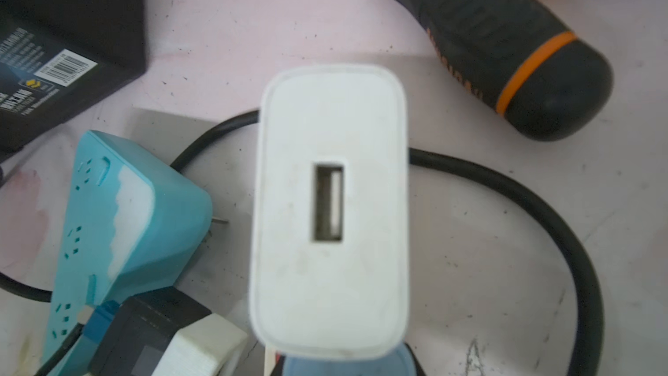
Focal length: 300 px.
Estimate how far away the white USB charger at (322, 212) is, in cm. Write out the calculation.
Physical size ≈ 2.7 cm
Endpoints: (254, 212), (407, 212)
Size in the image = 407 − 254 = 153 px
Depth = focal length × physical size / size in the image = 300 × 2.7 / 153 = 5.3 cm
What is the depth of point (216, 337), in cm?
11.9
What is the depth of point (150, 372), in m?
0.109
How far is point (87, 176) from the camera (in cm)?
19.2
